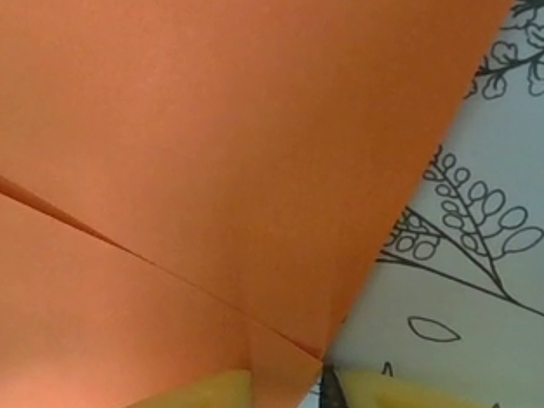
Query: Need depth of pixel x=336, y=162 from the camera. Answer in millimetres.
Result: 79
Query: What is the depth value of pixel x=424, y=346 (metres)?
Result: 0.088
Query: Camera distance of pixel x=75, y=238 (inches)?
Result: 3.5
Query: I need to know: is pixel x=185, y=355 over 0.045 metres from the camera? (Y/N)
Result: Y
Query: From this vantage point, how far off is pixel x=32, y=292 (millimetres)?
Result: 95
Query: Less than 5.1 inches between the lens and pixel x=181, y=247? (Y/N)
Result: Y
